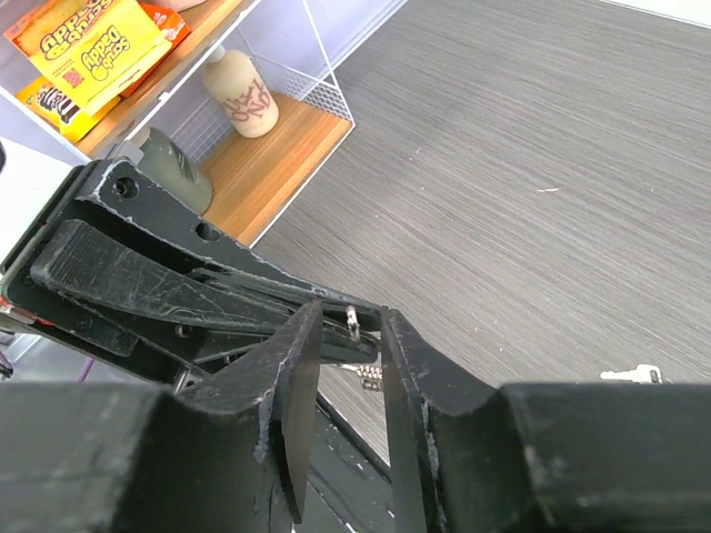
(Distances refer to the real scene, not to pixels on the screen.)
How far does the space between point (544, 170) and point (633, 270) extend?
16.3 cm

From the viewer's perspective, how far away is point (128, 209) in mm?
155

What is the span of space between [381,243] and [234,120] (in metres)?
0.312

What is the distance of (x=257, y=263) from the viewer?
0.574ft

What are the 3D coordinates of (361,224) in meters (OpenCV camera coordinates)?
(0.006, -0.056, 0.590)

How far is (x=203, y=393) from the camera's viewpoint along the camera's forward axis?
0.075 meters

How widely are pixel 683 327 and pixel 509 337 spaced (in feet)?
0.554

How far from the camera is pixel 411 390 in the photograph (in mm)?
80

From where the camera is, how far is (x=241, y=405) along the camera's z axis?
65 mm

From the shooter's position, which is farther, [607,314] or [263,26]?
[263,26]

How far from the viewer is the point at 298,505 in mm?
103

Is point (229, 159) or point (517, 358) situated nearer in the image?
point (517, 358)

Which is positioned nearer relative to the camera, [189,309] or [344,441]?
[189,309]

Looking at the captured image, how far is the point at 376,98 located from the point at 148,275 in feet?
1.988

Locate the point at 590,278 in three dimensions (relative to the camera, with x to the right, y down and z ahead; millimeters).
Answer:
(259, 13, 479)

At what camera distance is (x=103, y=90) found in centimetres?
39.4

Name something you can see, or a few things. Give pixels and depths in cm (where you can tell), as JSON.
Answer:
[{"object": "small silvery key", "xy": [372, 379]}, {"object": "small bottle", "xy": [239, 100], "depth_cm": 63.5}]

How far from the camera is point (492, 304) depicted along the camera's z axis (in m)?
0.495
